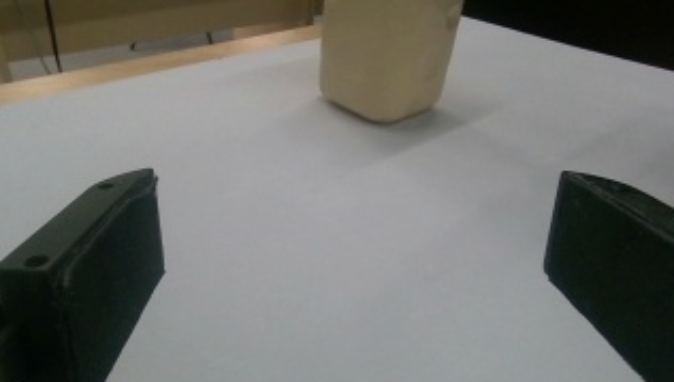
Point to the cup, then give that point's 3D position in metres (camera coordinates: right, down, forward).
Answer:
[391, 33], at (0.036, -0.106, 0.313)

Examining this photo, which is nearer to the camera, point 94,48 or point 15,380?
point 15,380

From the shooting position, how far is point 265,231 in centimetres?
24.4

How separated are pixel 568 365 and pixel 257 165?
198mm

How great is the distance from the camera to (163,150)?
0.301 metres

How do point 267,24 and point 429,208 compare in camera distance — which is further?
point 267,24

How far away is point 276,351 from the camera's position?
0.606ft

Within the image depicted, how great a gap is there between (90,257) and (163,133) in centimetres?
26.8

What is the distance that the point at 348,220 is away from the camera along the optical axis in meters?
0.257

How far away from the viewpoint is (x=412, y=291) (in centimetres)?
21.9

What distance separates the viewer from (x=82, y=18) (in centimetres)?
138.0

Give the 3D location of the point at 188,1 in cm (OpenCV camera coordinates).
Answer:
(-51.8, -66.4, 157.2)

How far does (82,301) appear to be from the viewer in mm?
67

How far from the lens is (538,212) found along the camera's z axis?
0.282 m

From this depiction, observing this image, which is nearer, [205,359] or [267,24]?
[205,359]

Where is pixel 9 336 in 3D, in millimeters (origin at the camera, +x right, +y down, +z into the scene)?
(-46, 20, 61)

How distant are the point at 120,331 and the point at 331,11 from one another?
11.92 inches

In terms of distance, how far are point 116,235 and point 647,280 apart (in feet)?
0.296
